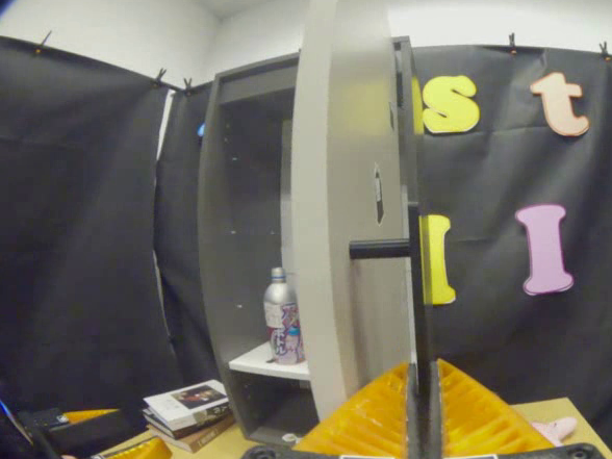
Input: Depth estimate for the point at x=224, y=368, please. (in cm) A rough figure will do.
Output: Depth: 57 centimetres.
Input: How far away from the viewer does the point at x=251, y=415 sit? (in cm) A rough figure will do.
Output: It's roughly 60 centimetres from the lens.
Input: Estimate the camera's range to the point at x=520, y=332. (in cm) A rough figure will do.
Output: Its depth is about 81 centimetres.
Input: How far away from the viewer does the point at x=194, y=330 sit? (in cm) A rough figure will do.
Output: I'd estimate 121 centimetres.
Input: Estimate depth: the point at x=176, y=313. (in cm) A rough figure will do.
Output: About 124 centimetres.
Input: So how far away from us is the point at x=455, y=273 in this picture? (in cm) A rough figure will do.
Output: The point at x=455, y=273 sits about 92 centimetres away.
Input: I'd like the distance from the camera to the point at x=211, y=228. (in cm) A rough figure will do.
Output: I'd say 63 centimetres.
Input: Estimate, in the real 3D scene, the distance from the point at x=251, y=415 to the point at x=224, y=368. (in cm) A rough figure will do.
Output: Just about 15 centimetres.
